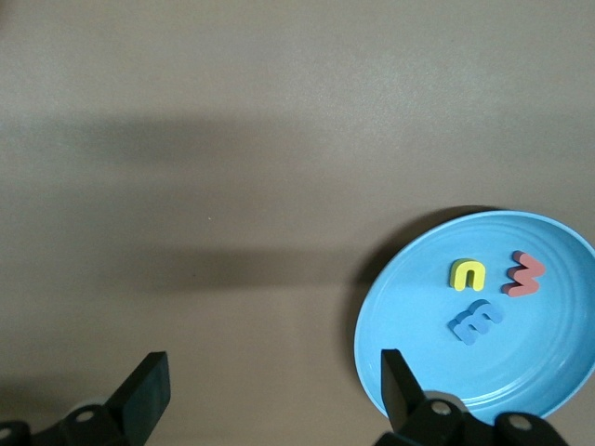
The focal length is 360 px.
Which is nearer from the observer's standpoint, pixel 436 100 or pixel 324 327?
pixel 436 100

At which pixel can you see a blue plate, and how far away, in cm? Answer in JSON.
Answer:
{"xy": [558, 391], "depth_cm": 29.0}

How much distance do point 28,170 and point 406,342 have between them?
307 mm

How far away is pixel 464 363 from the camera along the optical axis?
0.979ft

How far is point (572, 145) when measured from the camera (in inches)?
10.13

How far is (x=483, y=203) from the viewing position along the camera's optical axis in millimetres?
266

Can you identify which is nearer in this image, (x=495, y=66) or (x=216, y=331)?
(x=495, y=66)

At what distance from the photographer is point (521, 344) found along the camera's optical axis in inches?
11.67

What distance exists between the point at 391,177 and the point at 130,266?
7.98 inches

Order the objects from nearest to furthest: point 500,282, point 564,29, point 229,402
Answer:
point 564,29
point 500,282
point 229,402

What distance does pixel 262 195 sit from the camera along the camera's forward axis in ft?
0.84

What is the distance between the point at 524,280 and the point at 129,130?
30.8cm

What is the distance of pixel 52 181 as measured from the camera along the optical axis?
247 millimetres

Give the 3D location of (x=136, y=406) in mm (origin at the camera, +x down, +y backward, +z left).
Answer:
(61, -119, 54)

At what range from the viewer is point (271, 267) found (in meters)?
0.27

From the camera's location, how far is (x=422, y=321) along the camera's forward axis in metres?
0.29

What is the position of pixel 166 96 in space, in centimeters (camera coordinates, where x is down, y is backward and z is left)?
(-8.5, -23.6, 8.8)

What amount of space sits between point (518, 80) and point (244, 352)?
285 mm
